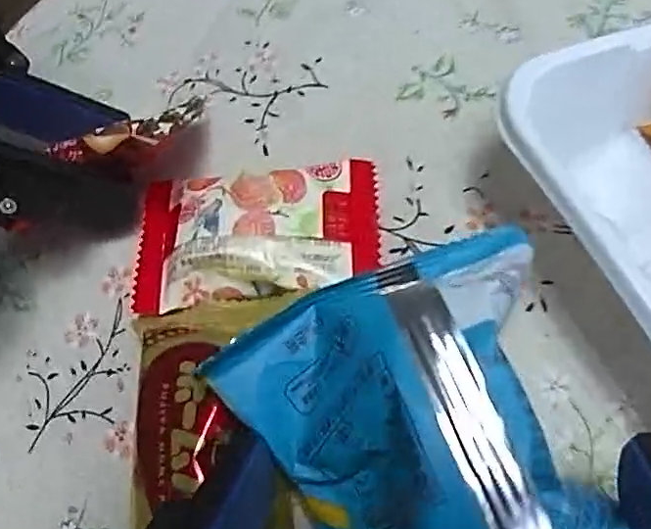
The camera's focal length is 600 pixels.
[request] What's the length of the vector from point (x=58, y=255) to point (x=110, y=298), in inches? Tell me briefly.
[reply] The segment joining point (x=58, y=255) and point (x=110, y=298) has a length of 1.0 in.
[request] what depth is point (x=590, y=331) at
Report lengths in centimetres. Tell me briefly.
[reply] The depth of point (x=590, y=331) is 14.2 cm.
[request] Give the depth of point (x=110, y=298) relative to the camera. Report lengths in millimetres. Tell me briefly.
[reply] Relative to the camera, point (x=110, y=298) sits at a depth of 165 mm.
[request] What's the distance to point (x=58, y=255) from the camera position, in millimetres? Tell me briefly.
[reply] The distance from the camera to point (x=58, y=255) is 174 mm.
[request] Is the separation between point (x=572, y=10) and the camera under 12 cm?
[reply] no
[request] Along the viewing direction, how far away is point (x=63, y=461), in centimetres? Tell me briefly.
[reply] From the viewpoint of this photo, point (x=63, y=461) is 14.3 cm away.
